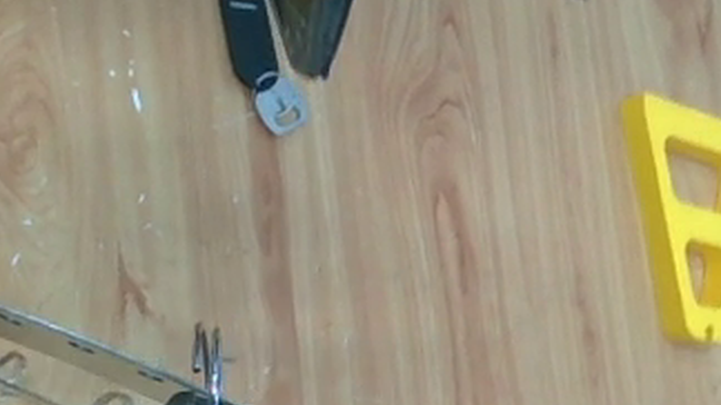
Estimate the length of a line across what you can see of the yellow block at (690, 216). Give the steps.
True size ≈ 12.3 cm
Edge pixels: (690, 110), (690, 339)
Size in pixels = 339 − 110 = 229 px
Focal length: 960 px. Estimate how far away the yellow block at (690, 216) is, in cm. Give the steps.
Depth = focal length × true size ÷ size in pixels = 960 × 12.3 ÷ 229 = 51.6 cm
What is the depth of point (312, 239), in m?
0.40
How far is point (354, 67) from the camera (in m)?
0.42
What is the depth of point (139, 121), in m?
0.36
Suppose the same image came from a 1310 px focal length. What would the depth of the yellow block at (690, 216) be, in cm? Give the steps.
Depth = focal length × true size ÷ size in pixels = 1310 × 12.3 ÷ 229 = 70.4 cm
